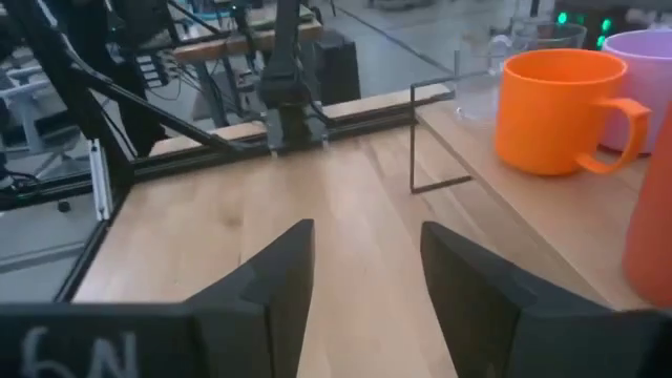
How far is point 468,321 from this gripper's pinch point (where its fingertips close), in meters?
0.039

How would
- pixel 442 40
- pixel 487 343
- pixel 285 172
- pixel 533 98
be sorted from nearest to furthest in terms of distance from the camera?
pixel 487 343, pixel 533 98, pixel 285 172, pixel 442 40

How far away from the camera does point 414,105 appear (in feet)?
1.536

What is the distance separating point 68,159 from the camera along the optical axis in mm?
2337

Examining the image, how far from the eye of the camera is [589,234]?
24.4 centimetres

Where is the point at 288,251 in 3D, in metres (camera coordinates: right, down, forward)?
(-0.011, 0.015, 0.082)

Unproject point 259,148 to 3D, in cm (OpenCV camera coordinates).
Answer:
(-15.9, -8.7, 71.1)

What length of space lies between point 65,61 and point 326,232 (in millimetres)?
506

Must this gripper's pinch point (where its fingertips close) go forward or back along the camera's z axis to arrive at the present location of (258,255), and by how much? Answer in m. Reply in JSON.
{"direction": "back", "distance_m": 0.029}

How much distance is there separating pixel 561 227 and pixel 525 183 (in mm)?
58

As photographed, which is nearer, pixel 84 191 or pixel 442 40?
pixel 84 191

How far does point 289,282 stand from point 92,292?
52.3cm

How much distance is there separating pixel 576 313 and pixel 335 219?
46.7cm

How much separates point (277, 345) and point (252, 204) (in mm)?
532

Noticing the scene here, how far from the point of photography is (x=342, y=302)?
398 mm

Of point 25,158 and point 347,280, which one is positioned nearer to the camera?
point 347,280

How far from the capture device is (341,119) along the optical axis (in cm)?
76.3

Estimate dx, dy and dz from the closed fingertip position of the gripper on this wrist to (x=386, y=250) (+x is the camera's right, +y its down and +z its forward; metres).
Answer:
(0.058, 0.062, 0.347)

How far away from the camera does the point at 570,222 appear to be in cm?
25.6

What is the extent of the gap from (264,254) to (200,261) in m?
0.452

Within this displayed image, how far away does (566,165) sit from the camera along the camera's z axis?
28.6cm

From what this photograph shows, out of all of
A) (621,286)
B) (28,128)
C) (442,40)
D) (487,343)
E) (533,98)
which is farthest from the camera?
(442,40)

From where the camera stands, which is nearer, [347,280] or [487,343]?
[487,343]

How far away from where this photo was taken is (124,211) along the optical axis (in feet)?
2.042

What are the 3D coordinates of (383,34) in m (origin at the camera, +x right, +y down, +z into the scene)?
(0.612, -1.991, 4.330)

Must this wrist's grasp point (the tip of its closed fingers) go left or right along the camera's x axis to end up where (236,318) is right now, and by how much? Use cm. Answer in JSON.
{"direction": "left", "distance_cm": 2.4}

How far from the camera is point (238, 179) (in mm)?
659
